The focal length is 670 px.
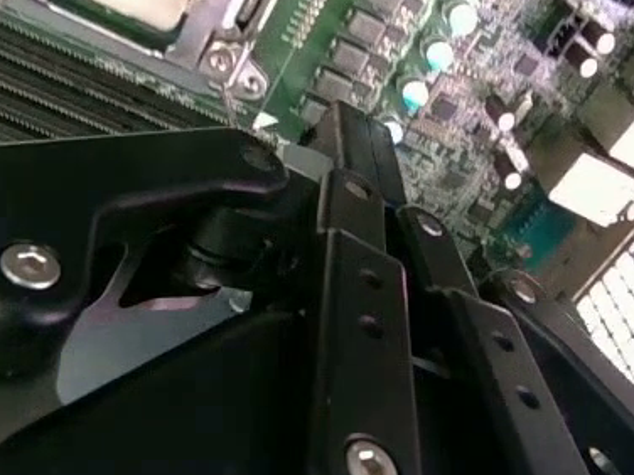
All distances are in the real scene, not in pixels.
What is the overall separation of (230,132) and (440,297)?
4.5cm

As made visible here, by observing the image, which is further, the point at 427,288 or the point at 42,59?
the point at 42,59

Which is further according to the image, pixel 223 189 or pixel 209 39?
pixel 209 39

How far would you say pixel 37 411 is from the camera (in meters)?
0.07

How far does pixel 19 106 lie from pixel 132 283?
13.5 cm

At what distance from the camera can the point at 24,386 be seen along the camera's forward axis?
0.07m

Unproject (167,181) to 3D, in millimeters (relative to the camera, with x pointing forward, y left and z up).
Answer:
(95, 21, 8)

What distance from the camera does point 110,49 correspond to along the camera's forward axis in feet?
0.66

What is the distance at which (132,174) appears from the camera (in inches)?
3.66

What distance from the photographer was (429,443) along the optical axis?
3.25 inches

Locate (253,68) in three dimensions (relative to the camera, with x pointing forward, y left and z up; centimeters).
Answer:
(20.5, 2.0, 5.3)

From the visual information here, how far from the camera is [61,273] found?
0.07 metres

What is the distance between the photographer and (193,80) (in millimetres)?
206

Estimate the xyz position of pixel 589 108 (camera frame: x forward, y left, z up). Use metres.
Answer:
(0.210, -0.086, 0.041)

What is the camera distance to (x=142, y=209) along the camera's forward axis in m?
0.09

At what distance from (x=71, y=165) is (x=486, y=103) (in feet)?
0.51

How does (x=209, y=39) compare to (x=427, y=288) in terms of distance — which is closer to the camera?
(x=427, y=288)

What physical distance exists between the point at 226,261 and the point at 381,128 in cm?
6.2

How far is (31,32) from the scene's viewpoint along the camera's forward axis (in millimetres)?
197

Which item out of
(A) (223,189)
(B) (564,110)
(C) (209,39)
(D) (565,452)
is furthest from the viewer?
(B) (564,110)

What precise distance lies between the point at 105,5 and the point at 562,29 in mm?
134

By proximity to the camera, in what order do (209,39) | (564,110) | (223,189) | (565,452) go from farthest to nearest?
1. (564,110)
2. (209,39)
3. (223,189)
4. (565,452)

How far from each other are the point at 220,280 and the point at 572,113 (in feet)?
0.50
